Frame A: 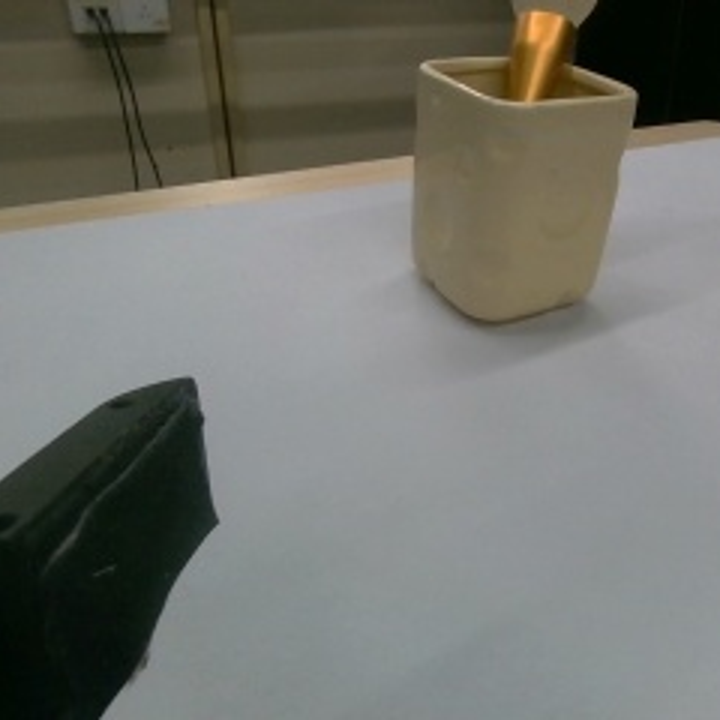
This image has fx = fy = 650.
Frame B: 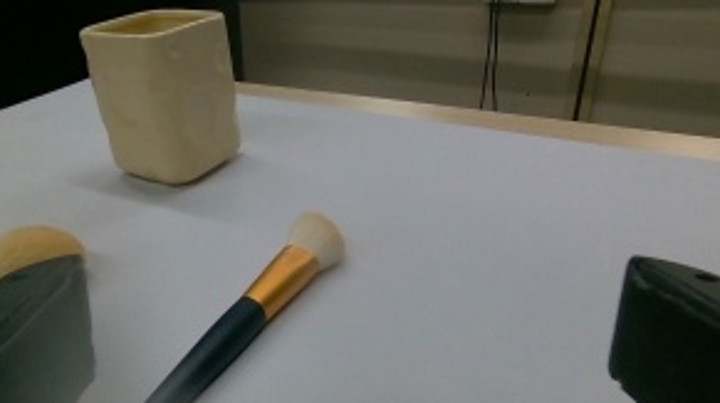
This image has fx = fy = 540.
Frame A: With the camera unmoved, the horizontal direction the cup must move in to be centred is left.
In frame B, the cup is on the left.
